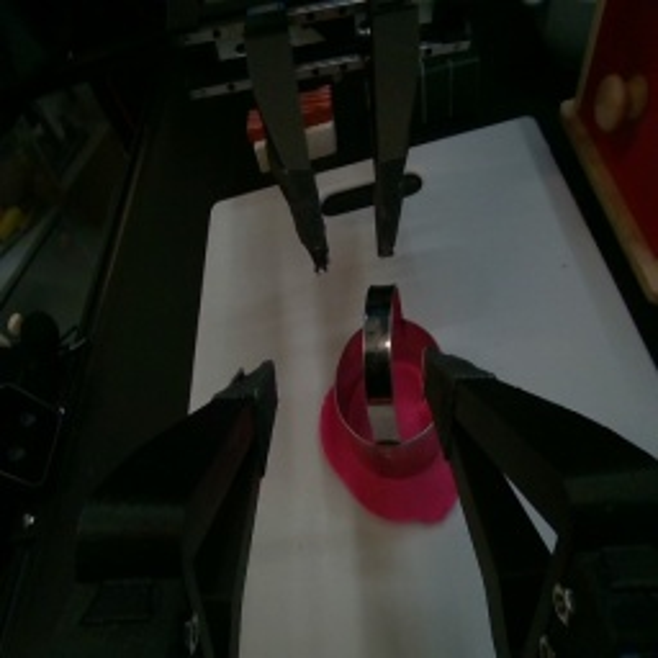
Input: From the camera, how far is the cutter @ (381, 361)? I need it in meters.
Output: 0.181 m or so.
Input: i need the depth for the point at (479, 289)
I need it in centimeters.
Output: Its depth is about 27.3 cm.
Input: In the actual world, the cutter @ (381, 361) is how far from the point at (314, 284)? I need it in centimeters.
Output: Straight line: 13.5 cm.
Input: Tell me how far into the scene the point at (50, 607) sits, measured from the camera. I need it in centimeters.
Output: 23.4 cm from the camera.
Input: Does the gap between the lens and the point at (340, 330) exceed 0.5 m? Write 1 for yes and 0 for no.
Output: 0
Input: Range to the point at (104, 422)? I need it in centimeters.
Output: Its depth is about 28.8 cm.
